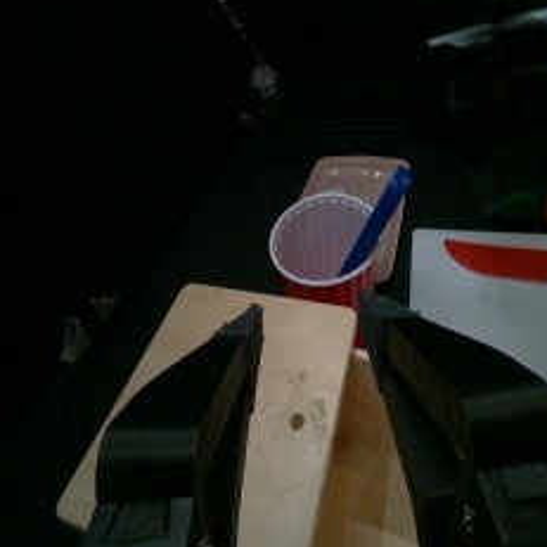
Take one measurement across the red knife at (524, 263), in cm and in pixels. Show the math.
Physical size: about 2.8 cm
Edge pixels: (523, 277), (526, 249)
Size in pixels = sqrt((526 - 523)^2 + (277 - 249)^2) = 28 px
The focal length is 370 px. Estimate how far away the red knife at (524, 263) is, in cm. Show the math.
Distance from the camera = focal length * physical size / size in pixels = 370 * 2.8 / 28 = 37.0 cm
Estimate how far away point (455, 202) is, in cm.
45.4
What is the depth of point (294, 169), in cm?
56.5
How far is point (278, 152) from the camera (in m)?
0.60
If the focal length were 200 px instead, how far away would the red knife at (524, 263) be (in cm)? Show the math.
Distance from the camera = focal length * physical size / size in pixels = 200 * 2.8 / 28 = 20.0 cm
